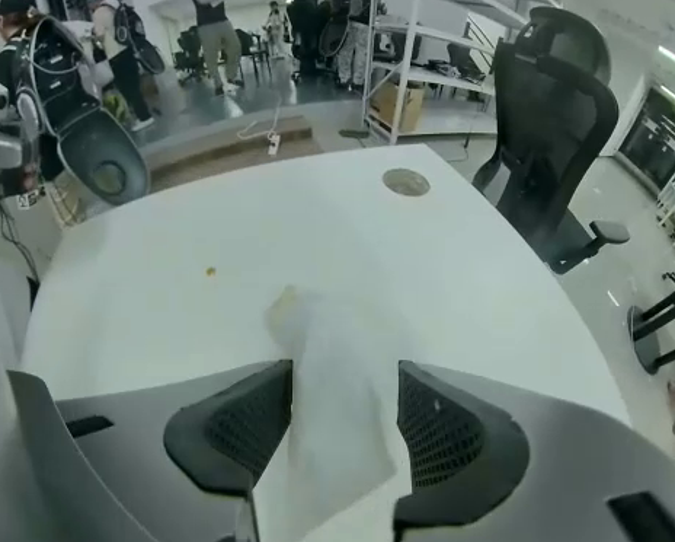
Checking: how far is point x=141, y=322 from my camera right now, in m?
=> about 0.154 meters
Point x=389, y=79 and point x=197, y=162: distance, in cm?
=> about 175.2 centimeters
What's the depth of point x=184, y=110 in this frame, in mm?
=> about 1975 millimeters
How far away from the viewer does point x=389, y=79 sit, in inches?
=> about 57.8 inches
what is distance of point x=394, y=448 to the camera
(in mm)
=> about 116 millimeters
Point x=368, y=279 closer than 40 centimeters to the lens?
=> yes
